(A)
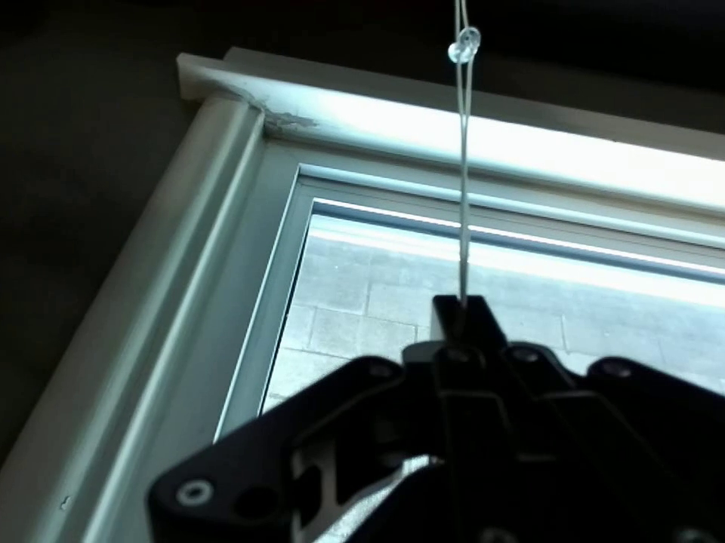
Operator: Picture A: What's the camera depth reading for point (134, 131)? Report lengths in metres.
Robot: 0.468 meters.
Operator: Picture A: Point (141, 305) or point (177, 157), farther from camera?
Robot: Point (177, 157).
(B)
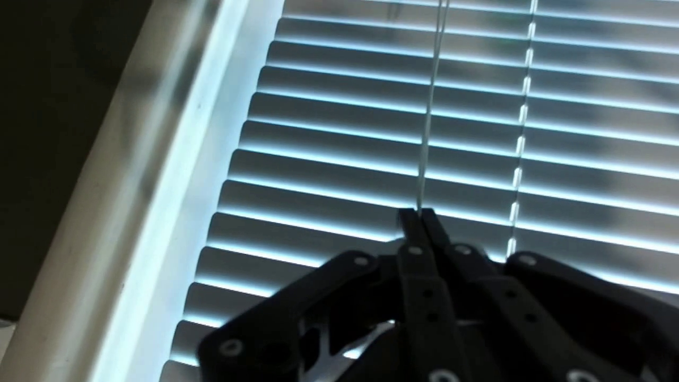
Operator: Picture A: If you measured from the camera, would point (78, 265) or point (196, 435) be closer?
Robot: Point (196, 435).
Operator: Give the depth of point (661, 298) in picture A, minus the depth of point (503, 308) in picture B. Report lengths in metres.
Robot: 0.447 meters.
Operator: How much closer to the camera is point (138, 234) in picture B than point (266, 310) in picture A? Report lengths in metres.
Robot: 0.142 meters.
